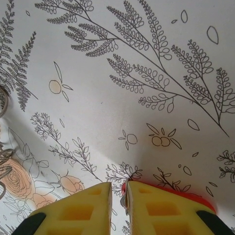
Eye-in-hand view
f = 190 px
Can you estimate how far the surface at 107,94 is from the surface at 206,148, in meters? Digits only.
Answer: 0.053
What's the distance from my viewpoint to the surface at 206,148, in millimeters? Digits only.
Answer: 85
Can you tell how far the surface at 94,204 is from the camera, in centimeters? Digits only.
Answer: 6.9
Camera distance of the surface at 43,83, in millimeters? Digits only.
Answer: 111
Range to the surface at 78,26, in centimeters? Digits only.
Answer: 9.2
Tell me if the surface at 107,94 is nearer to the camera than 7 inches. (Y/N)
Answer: Y.
